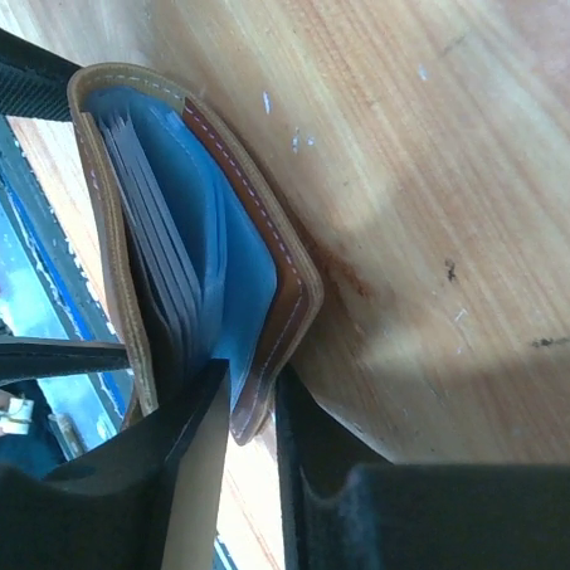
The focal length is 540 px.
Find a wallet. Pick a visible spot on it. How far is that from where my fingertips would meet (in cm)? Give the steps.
Where the fingertips would meet: at (249, 370), depth ≈ 14.9 cm
Wallet: at (214, 288), depth ≈ 12.7 cm
Ahead = object depth − fingertip depth = 12.7 − 14.9 = -2.2 cm
Right of the fingertips ≈ -0.7 cm
Down from the fingertips ≈ -2.2 cm
Distance = √(ahead² + right² + down²) = √((-2.2)² + (-0.7)² + (-2.2)²) = 3.2 cm
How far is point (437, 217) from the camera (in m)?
0.087
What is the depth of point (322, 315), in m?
0.125
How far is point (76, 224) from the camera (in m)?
0.270
